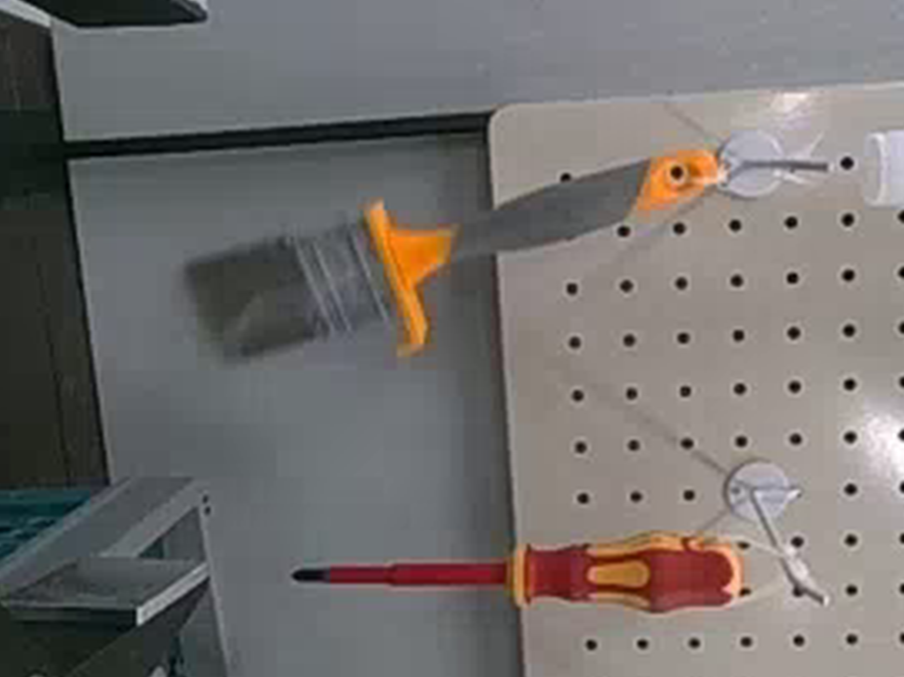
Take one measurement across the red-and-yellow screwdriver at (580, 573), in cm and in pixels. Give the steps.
Physical span ~ 20.0 cm
Opposite edges: (295, 573), (742, 573)
Span in the image = 742 - 295 = 447 px
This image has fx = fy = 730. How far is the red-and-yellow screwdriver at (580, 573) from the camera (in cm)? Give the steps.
Distance from the camera = focal length * physical span / span in the image = 730 * 20.0 / 447 = 32.7 cm
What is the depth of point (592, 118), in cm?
37.7
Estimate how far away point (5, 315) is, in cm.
38.6
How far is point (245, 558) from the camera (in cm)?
45.1
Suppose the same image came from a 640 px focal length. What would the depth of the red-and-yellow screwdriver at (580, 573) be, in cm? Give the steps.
Distance from the camera = focal length * physical span / span in the image = 640 * 20.0 / 447 = 28.6 cm
